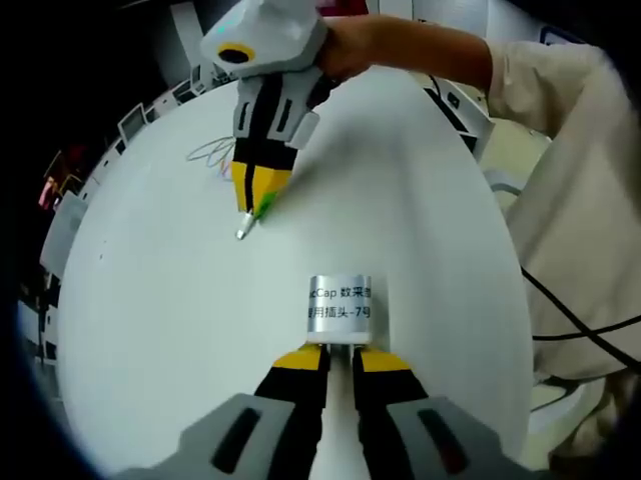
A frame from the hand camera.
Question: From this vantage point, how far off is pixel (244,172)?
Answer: About 0.164m.

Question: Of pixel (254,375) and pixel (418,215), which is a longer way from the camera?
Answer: Pixel (418,215).

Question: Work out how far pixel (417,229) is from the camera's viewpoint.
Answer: About 0.164m.

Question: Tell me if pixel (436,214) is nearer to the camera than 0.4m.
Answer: Yes.

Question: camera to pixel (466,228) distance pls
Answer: About 0.160m.

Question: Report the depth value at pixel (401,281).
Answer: About 0.147m.

